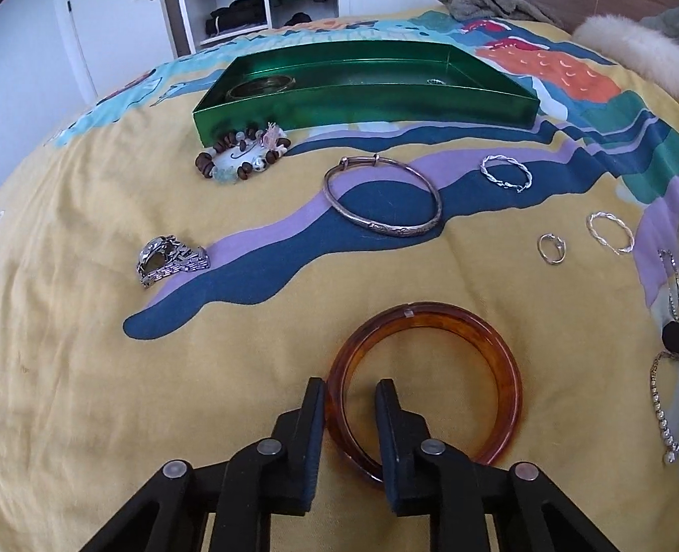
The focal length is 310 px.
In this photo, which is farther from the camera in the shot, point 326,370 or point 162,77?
point 162,77

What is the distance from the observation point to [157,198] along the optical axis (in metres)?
0.194

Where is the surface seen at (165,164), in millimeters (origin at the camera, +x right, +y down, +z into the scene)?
(-146, -97, 221)

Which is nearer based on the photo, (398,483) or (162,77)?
(398,483)

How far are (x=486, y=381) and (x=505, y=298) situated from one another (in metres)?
0.041

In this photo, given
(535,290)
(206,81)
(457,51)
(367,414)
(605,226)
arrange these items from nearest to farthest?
(367,414), (535,290), (605,226), (457,51), (206,81)

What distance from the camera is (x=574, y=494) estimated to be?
70 mm

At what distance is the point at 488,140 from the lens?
21.1cm

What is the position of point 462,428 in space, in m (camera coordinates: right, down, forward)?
(0.045, 0.055, 0.096)

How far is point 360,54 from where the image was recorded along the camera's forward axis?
348 millimetres

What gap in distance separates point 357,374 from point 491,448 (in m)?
0.058

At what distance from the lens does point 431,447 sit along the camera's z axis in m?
0.070

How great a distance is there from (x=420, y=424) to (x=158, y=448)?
0.104 m

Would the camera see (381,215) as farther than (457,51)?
No

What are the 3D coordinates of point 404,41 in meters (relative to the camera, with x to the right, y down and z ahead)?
(0.086, -0.332, 0.335)

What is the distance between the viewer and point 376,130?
22.0 cm

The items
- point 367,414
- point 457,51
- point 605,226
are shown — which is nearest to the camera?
point 367,414

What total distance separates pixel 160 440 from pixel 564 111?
42.6 centimetres

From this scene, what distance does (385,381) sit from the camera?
0.104 meters

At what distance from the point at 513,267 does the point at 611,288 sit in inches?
2.63

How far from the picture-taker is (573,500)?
0.224 ft

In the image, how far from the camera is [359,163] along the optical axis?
7.43 inches

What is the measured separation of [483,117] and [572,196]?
106 mm
